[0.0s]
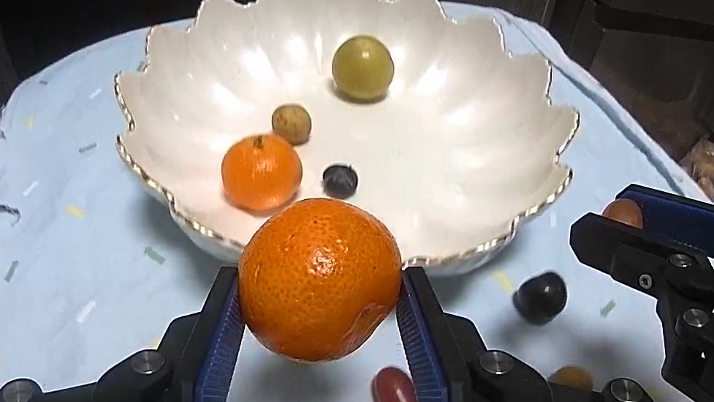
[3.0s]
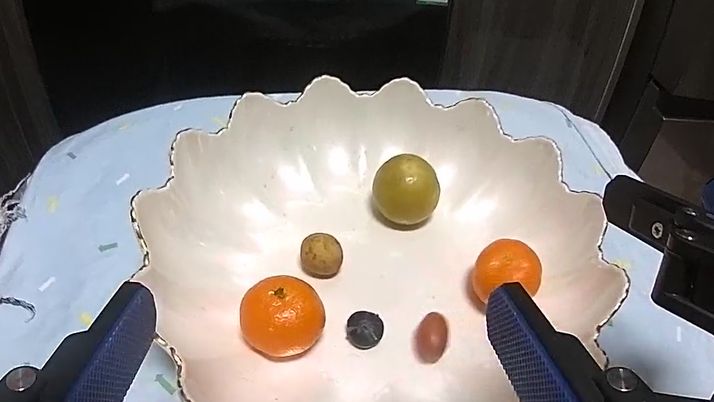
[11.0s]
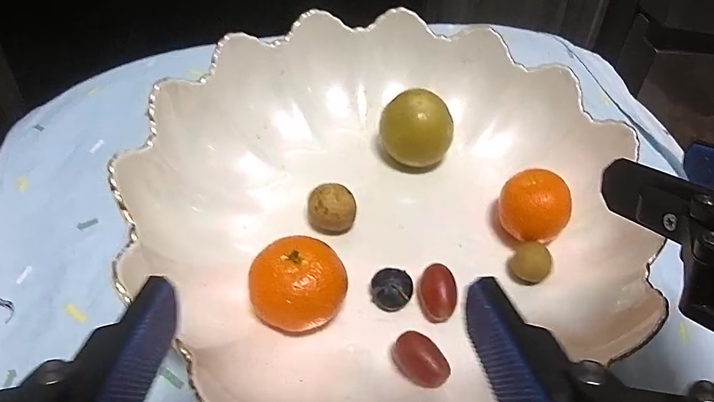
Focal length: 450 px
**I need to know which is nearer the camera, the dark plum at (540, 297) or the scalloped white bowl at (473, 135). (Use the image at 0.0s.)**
the dark plum

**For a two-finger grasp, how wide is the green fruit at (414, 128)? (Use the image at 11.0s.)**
46 millimeters

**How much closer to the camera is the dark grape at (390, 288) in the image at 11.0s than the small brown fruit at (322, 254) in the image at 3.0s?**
56 millimeters

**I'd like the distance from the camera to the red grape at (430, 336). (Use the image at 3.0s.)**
227 millimeters

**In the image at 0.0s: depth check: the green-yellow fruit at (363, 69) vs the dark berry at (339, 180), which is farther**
the green-yellow fruit

